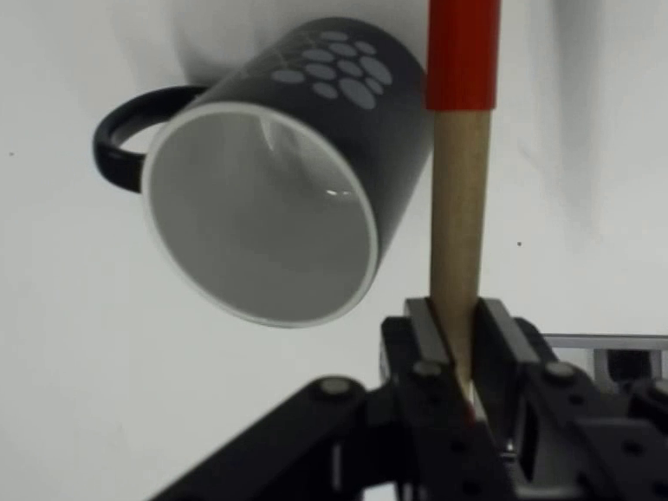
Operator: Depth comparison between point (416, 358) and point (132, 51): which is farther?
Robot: point (132, 51)
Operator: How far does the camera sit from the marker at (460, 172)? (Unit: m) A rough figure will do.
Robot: 0.15
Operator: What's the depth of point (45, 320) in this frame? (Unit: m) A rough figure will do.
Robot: 0.43
